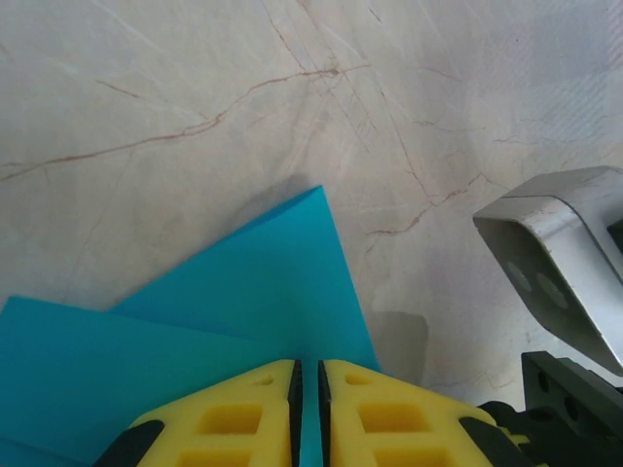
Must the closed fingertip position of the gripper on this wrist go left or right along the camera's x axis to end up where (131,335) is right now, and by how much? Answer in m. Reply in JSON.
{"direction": "left", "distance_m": 0.032}

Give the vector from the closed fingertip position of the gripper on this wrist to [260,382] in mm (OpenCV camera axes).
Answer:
(-10, -5, -15)

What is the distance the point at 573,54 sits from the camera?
0.667 ft

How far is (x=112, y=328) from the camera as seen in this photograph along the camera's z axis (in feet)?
0.220

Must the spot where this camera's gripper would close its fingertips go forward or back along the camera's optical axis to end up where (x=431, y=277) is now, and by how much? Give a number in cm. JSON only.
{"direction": "forward", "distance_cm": 4.1}

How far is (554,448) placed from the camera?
0.307 feet

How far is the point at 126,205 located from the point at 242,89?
3.4cm

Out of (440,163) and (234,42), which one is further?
(440,163)

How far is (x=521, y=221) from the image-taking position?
0.086m

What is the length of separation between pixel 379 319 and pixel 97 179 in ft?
0.280

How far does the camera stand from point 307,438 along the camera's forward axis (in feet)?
0.320

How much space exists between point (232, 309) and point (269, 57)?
5.6 centimetres

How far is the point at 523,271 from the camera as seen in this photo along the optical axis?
0.336ft

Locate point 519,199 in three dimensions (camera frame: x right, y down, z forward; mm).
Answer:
(55, -9, 98)

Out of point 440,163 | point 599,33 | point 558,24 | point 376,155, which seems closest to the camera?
point 376,155

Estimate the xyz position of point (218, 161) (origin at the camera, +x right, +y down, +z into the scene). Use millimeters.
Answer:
(-18, -15, 78)

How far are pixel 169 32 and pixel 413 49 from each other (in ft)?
0.250

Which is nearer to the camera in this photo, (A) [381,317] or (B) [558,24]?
(A) [381,317]

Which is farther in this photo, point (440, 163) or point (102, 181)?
point (440, 163)

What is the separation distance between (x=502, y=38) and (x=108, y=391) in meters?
0.177

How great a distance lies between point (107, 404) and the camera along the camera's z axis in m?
0.068

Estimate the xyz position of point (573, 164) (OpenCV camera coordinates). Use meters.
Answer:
(0.155, -0.040, 0.219)

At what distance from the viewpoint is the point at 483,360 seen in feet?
0.543

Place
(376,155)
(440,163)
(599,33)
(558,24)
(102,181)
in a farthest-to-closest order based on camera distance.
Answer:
(599,33) → (558,24) → (440,163) → (376,155) → (102,181)

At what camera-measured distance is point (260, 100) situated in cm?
8.4

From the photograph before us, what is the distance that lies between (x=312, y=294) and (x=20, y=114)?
0.222 ft

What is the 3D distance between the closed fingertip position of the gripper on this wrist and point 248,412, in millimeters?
25
